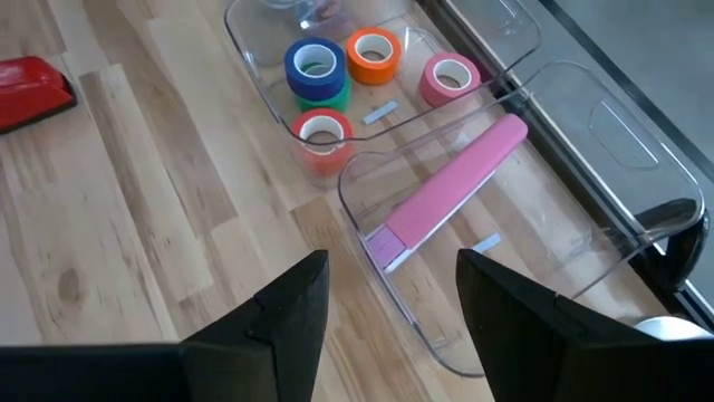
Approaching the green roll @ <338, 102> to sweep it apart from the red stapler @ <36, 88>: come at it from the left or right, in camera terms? left
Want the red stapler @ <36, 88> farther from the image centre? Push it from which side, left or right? right
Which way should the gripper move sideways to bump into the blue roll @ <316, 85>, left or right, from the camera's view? left
